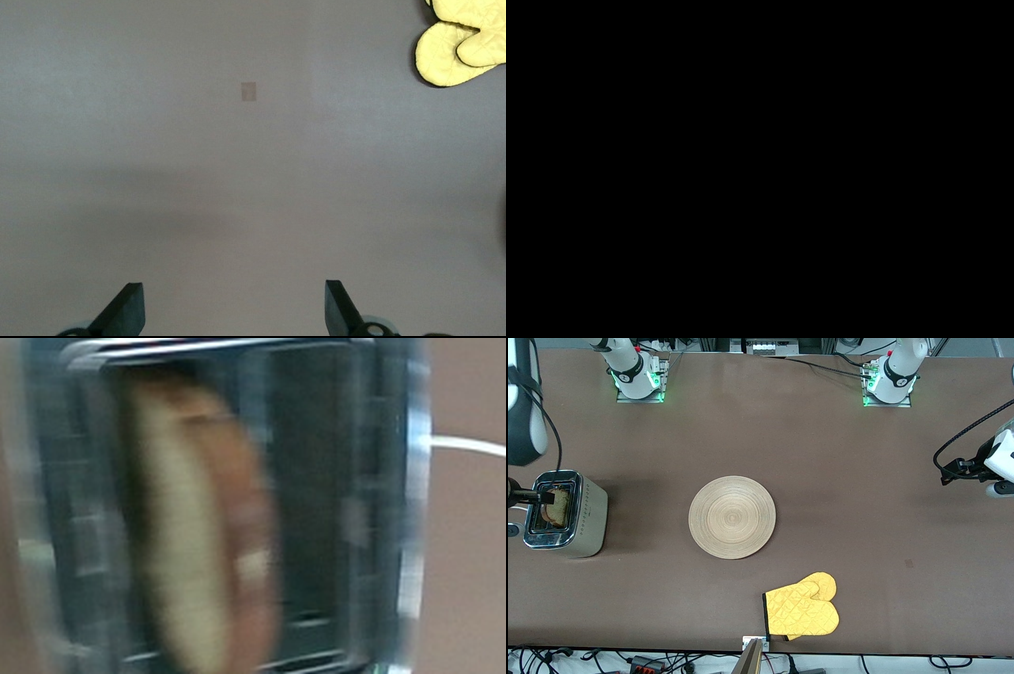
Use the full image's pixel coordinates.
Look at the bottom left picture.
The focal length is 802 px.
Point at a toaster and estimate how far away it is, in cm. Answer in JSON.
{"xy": [399, 382], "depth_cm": 30.3}
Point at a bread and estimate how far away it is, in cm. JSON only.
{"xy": [197, 546], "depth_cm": 26.6}
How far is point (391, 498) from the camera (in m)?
0.324
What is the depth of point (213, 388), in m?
0.288
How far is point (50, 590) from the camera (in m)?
0.296
